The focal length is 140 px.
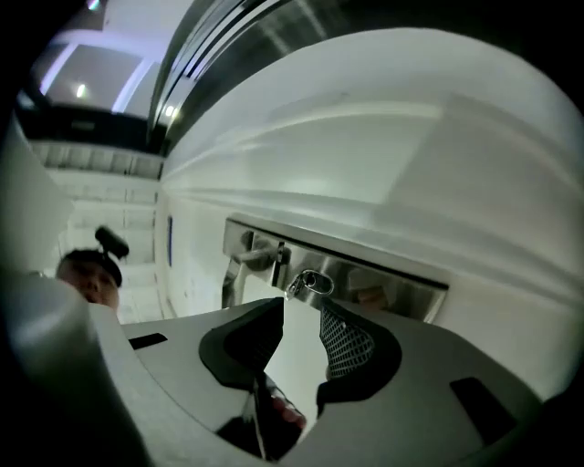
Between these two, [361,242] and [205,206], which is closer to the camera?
[361,242]

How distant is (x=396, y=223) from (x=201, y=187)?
1.055ft

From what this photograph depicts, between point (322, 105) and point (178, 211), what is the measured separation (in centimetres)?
63.4

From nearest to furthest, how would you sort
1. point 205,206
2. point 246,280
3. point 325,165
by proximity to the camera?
point 325,165, point 246,280, point 205,206

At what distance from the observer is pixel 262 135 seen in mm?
139

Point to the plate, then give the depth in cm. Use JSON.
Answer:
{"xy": [382, 287], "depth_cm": 10.4}

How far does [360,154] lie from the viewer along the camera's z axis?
90mm

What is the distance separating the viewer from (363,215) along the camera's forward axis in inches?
3.74

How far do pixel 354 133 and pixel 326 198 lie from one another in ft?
0.188

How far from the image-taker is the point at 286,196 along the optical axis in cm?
13.0

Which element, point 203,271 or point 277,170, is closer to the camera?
point 277,170

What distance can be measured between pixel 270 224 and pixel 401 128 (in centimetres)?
17.2

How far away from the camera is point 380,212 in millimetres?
88

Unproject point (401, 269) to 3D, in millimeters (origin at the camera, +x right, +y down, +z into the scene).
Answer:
(92, 33, 101)

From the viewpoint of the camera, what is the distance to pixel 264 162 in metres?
0.141

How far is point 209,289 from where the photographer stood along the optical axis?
30.6 cm

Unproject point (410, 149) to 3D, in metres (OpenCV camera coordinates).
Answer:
(0.080, -0.058, 0.071)

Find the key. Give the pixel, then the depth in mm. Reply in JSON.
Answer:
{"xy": [310, 284], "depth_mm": 142}

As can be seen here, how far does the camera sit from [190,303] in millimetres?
421
